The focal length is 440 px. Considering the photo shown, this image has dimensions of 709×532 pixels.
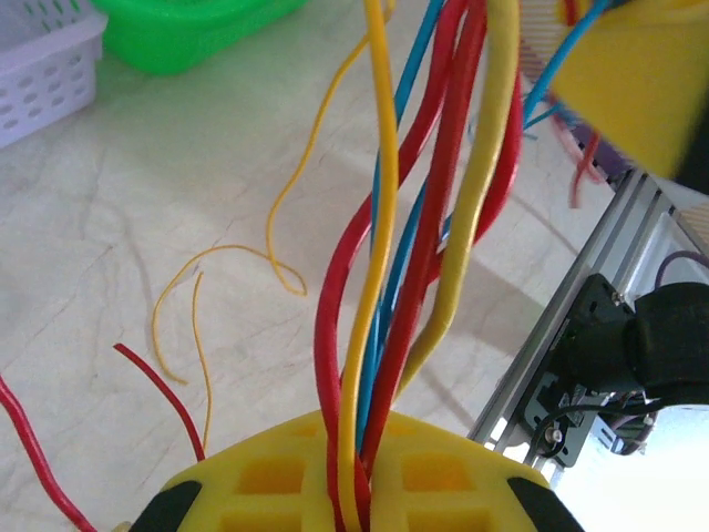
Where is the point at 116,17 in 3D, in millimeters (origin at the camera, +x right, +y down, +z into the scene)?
(-123, -133, 228)

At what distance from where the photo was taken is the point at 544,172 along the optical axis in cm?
48.6

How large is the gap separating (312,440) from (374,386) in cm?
2.0

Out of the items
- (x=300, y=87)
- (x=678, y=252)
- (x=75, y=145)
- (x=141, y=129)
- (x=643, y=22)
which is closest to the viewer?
(x=643, y=22)

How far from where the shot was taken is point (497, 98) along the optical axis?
0.052 m

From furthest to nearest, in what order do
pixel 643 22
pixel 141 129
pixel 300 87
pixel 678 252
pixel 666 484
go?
pixel 678 252, pixel 666 484, pixel 300 87, pixel 141 129, pixel 643 22

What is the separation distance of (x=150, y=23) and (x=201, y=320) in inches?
6.90

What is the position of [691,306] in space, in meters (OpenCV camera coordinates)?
(0.248, 0.028, 0.310)

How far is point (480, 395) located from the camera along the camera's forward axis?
1.191 feet

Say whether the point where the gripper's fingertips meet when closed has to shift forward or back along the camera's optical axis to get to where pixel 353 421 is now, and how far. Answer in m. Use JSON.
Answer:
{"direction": "back", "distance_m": 0.032}

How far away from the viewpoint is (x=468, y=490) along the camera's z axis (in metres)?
0.062

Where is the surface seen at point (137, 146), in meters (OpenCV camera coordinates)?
(-0.147, -0.084, 0.302)

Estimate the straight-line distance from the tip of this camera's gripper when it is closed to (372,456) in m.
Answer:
0.026

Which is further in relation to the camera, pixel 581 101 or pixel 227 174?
pixel 227 174

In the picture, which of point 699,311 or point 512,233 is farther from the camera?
point 512,233

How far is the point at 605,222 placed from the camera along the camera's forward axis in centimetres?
50.9

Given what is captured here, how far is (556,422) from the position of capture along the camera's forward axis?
0.377 metres

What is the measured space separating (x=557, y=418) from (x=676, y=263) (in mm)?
328

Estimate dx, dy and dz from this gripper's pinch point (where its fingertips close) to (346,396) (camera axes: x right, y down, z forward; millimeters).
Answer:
(-1, -17, -33)

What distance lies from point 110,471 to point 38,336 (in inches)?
3.44

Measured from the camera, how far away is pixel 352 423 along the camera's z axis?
0.060 meters

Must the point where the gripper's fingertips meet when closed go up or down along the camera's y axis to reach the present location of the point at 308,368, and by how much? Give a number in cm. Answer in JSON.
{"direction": "down", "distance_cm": 3.6}

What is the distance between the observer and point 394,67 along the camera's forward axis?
0.431 m

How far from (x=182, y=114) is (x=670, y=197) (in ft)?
2.013

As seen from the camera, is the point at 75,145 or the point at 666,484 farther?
the point at 666,484

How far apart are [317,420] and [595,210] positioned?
0.525m

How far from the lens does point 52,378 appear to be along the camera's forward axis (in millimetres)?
244
